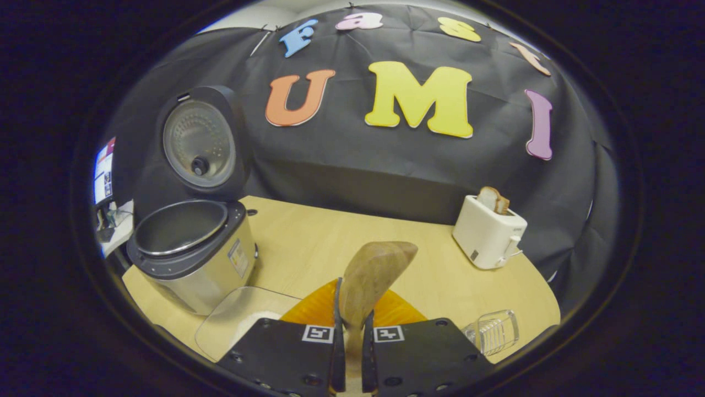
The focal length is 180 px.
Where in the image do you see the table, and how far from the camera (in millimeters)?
[308, 242], 486 millimeters

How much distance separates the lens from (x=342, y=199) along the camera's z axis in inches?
28.15

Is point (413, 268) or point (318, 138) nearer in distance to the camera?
point (413, 268)

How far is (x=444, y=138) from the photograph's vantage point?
0.487m

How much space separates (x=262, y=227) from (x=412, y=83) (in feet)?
2.483

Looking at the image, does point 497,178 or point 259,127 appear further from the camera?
point 259,127

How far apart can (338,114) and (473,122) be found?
485 millimetres

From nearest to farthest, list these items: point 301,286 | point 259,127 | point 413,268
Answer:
point 301,286
point 413,268
point 259,127

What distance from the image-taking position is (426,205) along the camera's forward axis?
61.6 cm

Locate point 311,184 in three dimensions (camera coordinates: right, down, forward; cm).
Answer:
(-15.4, -14.6, 72.6)

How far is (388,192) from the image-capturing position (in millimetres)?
639

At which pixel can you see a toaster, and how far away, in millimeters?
(487,234), 356 millimeters

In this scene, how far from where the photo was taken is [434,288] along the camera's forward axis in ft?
1.107

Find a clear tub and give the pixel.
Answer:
(492, 332)

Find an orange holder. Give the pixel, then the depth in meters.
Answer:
(314, 309), 0.095 meters

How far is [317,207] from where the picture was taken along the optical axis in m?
0.767

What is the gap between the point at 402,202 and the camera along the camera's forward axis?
0.641 meters

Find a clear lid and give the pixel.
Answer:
(242, 320)

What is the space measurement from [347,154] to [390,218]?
0.312m

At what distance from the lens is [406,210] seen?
653mm

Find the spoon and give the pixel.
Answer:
[372, 275]

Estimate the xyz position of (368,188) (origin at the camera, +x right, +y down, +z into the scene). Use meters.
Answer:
(0.073, -0.114, 0.656)

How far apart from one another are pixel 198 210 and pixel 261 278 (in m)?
0.205
